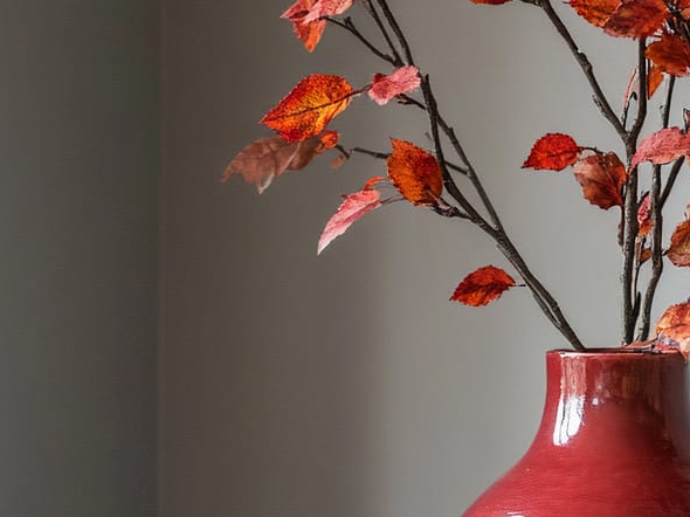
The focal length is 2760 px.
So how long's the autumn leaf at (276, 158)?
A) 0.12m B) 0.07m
B
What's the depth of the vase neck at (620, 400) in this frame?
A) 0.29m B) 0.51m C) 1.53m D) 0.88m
C
